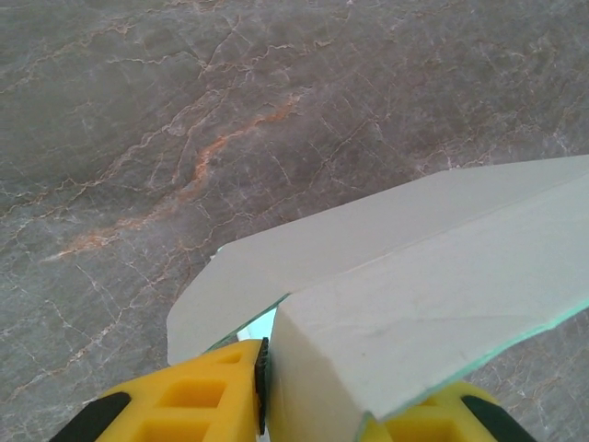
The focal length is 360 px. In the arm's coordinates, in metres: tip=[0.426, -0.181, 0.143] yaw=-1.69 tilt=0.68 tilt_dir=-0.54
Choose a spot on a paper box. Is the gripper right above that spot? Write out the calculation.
Paper box: pixel (414, 305)
Spot straight below the gripper: (229, 313)
Offset right in the picture ≈ 0.013 m
Offset up in the picture ≈ 0.015 m
Picture right, in the arm's axes = (cos(yaw), sin(yaw)) = (cos(-1.69), sin(-1.69)) = (-0.119, -0.993)
Picture up, in the arm's axes = (-sin(yaw), cos(yaw)) = (0.993, -0.119)
Move = offset right · picture right + offset up · picture up = 0.013 · (-0.119, -0.993) + 0.015 · (0.993, -0.119) = (0.013, -0.015) m
New position = tip + move = (0.426, -0.181) + (0.013, -0.015) = (0.439, -0.196) m
Distance to move = √(0.013² + (-0.015)²) = 0.01985 m
Lined up (within 0.02 m)? 0.01985 < 0.02, so yes
